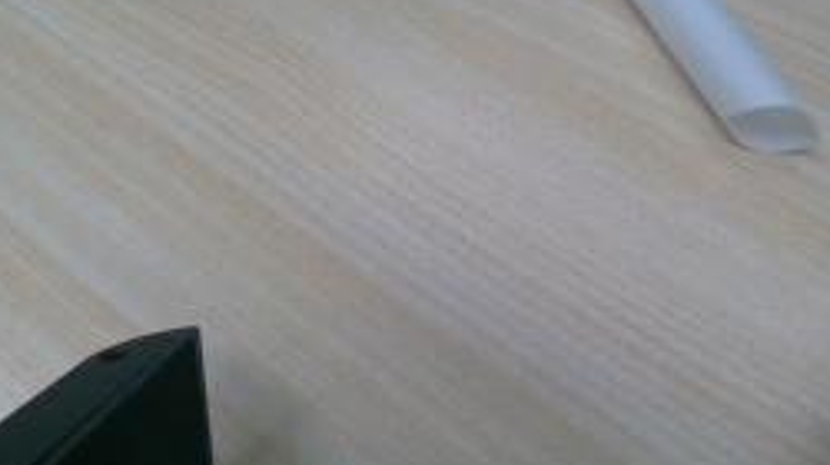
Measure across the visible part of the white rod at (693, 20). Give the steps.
Physical size ≈ 1.1 cm
Opposite edges: (666, 41), (719, 2)
Size in pixels = √((719 - 666)² + (41 - 2)²) = 66 px
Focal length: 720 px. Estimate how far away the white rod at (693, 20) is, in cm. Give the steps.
Distance from the camera = focal length × physical size / size in pixels = 720 × 1.1 / 66 = 12.0 cm
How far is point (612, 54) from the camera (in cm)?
13.6
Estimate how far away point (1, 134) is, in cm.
12.6
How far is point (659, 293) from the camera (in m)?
0.114
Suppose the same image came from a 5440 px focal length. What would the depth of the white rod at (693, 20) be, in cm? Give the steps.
Distance from the camera = focal length × physical size / size in pixels = 5440 × 1.1 / 66 = 90.7 cm
